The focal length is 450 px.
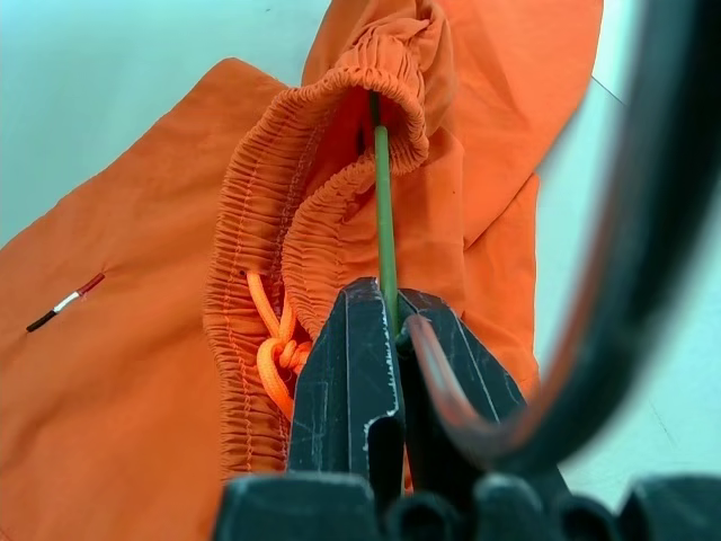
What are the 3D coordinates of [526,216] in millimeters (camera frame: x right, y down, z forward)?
(82, -25, 211)

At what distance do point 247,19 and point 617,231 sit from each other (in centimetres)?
34.9

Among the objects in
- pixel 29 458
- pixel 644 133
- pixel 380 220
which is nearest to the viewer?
pixel 644 133

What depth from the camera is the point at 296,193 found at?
135 millimetres

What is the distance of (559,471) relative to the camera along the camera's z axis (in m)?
0.064

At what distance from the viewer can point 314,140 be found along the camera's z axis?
0.128 m

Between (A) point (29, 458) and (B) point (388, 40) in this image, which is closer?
(B) point (388, 40)

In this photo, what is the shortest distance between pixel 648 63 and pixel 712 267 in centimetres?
21.6

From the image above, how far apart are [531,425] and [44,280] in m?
0.233

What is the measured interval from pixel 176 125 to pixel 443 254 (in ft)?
0.632

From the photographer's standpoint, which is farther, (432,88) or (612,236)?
(432,88)

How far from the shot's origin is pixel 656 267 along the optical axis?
0.069 m

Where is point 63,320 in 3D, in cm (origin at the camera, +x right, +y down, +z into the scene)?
(-13.5, 2.4, 20.4)

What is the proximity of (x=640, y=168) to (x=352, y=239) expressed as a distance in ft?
0.258

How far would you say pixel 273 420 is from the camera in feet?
0.382

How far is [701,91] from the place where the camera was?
0.053 metres

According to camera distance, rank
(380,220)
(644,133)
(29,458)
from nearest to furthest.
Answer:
(644,133) < (380,220) < (29,458)

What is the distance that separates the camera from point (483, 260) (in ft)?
0.651

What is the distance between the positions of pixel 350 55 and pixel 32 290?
192 millimetres

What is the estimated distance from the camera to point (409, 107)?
0.385 ft

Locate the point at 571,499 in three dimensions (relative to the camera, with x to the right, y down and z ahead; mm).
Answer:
(24, 25, 48)

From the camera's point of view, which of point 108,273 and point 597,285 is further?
point 108,273

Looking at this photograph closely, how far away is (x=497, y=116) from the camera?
0.230 metres
